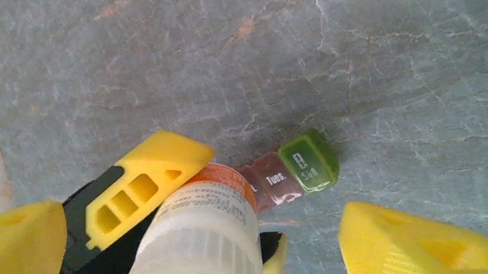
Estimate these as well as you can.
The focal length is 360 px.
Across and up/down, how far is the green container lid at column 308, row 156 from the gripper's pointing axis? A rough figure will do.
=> Right 3 in / down 3 in
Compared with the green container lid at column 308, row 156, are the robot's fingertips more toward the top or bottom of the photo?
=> Bottom
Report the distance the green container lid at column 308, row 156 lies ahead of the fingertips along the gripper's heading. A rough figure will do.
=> 5 in
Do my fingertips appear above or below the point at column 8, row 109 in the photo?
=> Below
